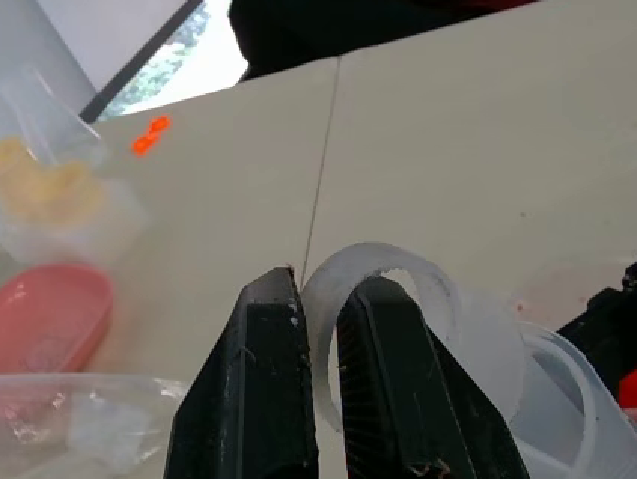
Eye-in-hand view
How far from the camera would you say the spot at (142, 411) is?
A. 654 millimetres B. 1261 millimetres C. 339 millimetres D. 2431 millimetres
C
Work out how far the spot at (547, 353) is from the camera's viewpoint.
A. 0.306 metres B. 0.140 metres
B
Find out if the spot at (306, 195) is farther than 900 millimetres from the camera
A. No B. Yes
A
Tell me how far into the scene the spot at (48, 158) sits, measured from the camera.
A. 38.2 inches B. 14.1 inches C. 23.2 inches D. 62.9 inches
C
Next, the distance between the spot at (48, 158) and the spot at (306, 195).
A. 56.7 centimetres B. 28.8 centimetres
B
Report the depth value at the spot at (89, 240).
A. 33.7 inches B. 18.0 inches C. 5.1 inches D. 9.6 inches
B
